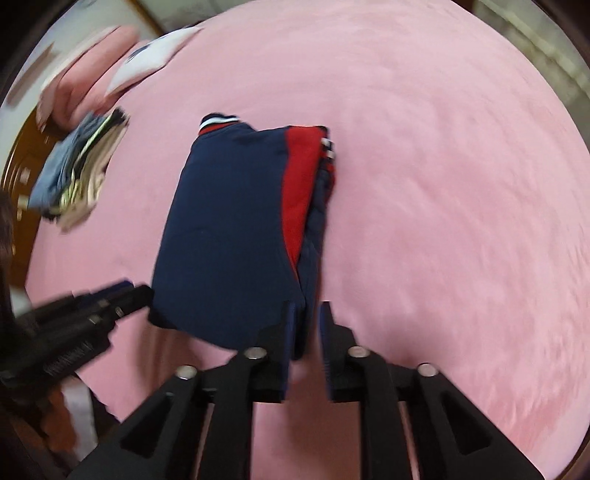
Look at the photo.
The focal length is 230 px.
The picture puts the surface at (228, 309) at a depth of 0.121 metres.
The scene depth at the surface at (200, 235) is 0.134 metres.
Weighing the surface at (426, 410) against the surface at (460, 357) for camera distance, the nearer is the surface at (426, 410).
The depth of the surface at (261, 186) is 0.134 metres.
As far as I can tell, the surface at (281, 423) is 0.107 metres from the camera.
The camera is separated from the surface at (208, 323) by 0.121 metres.
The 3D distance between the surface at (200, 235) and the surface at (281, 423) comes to 0.132 metres.
